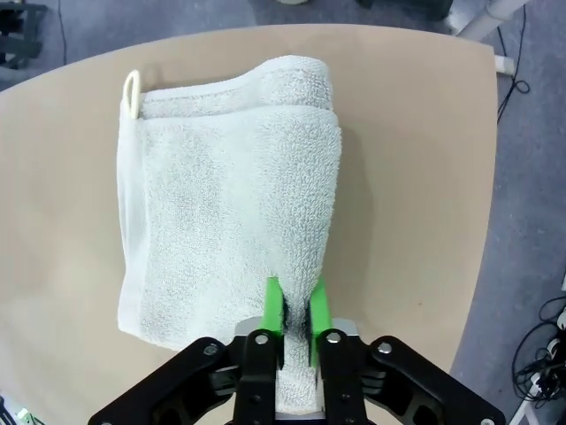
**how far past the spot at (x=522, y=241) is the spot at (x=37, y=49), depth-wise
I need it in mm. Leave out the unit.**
213

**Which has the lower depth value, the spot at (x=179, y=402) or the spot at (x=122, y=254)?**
spot at (x=179, y=402)

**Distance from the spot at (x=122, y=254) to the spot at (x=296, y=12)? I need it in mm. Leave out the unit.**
1047

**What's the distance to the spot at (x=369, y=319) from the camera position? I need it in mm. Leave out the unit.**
219

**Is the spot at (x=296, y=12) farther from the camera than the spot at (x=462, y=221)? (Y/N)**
Y.

